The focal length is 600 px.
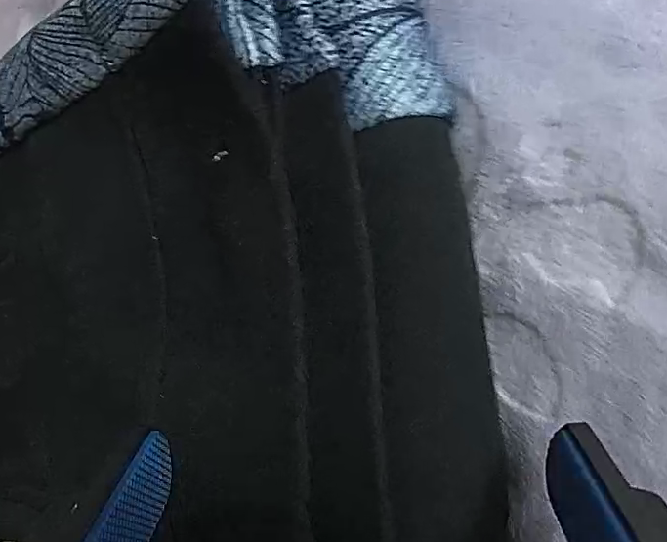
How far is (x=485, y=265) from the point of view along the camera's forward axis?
142 mm

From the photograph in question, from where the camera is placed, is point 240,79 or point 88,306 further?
point 88,306

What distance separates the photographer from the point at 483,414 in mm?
126

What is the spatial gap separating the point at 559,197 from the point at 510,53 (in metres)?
0.040

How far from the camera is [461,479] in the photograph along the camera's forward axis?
4.81 inches

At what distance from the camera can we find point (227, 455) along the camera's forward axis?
0.423ft

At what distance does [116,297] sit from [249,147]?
0.195ft

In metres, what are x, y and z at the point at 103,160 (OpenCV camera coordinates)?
(-0.063, -0.030, 0.153)

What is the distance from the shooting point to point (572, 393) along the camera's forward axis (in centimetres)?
12.6

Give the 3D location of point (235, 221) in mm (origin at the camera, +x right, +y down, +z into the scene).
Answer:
(-21, -11, 129)

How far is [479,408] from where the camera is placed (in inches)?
4.95

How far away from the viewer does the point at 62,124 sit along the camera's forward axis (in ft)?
0.534

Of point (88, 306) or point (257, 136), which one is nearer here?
point (257, 136)

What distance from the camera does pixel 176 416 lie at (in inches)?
5.44

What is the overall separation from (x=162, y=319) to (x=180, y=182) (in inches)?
1.33

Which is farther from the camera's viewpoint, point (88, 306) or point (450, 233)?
point (88, 306)

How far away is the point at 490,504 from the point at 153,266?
98mm

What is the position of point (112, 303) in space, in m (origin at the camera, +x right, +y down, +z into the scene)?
(-0.060, 0.009, 0.155)

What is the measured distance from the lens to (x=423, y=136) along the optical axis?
13.4 centimetres

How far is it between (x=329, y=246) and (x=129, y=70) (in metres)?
0.070

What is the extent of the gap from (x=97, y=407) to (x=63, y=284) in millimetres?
38
